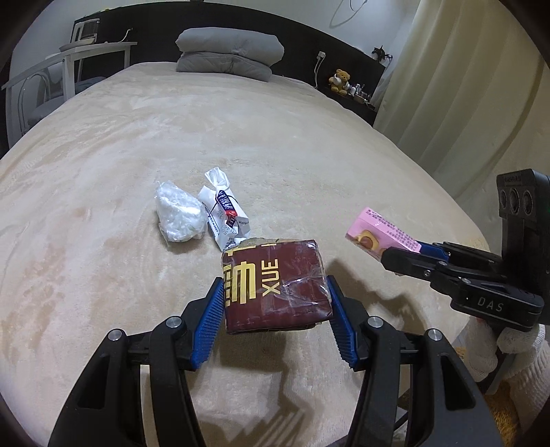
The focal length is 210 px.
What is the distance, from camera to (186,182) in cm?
24.5

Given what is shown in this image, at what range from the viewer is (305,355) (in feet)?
0.504

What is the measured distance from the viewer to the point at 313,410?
0.129 m

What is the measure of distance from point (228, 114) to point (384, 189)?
1.282 feet

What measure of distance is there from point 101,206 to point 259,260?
20.1 cm

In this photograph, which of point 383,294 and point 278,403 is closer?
point 278,403

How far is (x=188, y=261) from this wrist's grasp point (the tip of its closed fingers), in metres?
0.090

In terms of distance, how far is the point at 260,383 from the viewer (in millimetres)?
132

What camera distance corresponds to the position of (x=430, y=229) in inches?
14.54

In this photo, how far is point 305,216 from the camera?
0.268 meters

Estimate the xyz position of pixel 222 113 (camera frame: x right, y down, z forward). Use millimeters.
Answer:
(-125, -267, 428)

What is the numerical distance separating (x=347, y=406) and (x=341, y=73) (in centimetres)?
222.7

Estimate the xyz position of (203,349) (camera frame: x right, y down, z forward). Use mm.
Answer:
(-30, 49, 73)

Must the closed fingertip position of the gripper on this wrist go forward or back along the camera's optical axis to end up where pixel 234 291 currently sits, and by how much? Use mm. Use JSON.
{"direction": "back", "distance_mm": 26}

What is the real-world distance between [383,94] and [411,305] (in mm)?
2215

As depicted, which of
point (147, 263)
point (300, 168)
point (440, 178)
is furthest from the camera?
point (440, 178)

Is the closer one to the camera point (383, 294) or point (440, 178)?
point (383, 294)

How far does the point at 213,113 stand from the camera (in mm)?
418

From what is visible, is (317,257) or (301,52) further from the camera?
(301,52)

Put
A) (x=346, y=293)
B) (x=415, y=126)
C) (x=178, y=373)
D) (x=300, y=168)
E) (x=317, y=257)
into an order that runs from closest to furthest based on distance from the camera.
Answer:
1. (x=178, y=373)
2. (x=317, y=257)
3. (x=346, y=293)
4. (x=300, y=168)
5. (x=415, y=126)

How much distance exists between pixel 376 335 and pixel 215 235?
16.9 cm

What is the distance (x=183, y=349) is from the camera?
0.211 ft

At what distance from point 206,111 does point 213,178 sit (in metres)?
0.310

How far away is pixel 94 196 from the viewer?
18.0cm

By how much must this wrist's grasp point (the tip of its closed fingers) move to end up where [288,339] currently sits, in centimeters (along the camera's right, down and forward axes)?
(1.0, 5.6, 2.7)

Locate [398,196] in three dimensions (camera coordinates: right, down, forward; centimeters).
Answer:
(27.5, -7.5, 42.0)

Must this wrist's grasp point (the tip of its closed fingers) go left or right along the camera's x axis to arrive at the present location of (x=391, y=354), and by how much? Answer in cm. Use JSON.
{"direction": "right", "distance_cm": 4.0}
